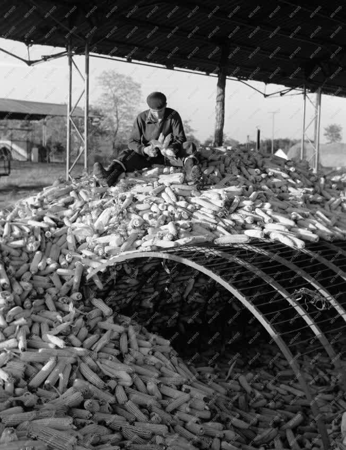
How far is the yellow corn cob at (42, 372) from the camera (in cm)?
490.6
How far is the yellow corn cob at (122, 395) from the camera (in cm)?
493.4
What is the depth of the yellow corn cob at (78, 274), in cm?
609.8
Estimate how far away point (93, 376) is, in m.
5.000
